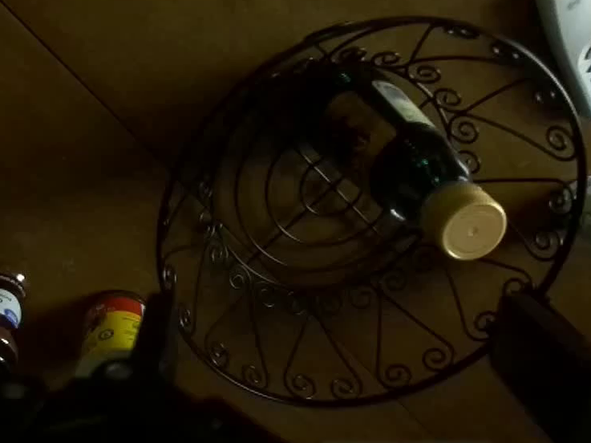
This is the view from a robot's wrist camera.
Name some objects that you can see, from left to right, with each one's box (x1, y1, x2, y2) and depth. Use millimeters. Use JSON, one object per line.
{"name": "black wire basket", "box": [157, 17, 586, 407], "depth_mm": 535}
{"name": "dark glass bottle", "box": [298, 63, 506, 259], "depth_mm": 367}

